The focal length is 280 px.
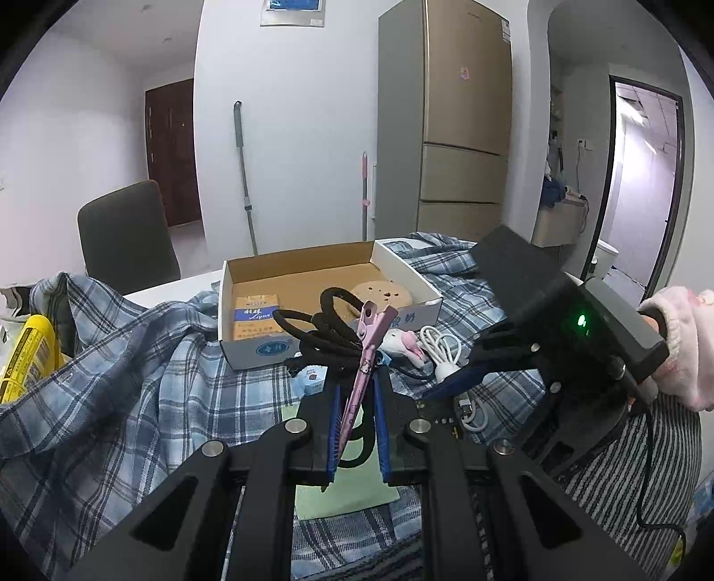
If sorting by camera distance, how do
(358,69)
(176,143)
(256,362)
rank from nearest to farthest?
(256,362) → (358,69) → (176,143)

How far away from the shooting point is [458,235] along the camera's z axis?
47.90 inches

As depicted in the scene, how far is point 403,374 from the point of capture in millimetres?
257

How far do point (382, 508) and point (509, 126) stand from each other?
149.3 centimetres

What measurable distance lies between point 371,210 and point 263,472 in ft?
5.203

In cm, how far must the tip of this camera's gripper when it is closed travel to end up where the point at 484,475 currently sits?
8.0

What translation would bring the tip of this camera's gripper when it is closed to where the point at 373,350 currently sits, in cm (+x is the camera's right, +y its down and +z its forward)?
(0.7, -1.5, -2.1)

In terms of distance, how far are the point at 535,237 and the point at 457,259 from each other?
1.671 meters

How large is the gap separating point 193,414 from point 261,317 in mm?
136

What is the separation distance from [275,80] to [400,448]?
58.88 inches

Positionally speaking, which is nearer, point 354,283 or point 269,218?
point 354,283

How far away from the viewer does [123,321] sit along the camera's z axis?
0.217 metres

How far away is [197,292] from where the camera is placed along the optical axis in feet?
1.243

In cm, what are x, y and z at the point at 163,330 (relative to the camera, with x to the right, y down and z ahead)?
(-20.5, 2.9, 23.8)

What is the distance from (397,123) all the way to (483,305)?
43.33 inches

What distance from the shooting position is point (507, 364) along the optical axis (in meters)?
0.176

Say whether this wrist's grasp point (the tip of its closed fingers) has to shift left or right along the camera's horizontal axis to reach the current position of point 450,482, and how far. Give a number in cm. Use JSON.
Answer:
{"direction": "right", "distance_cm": 2.3}

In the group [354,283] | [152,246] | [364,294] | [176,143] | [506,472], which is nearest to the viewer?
[506,472]

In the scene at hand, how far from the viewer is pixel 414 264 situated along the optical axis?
1.460ft

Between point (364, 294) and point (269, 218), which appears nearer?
point (364, 294)

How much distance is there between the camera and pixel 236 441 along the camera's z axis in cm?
18.6

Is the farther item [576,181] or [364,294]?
[576,181]

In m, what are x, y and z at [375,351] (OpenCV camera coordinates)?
(0.008, 0.020, 0.110)

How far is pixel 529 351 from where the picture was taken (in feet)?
0.523

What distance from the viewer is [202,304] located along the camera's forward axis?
322mm

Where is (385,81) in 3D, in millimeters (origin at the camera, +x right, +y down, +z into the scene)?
(145, -1114, 1054)

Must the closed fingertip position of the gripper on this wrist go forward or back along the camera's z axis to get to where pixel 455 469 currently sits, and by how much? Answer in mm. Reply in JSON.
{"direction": "back", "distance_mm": 73}
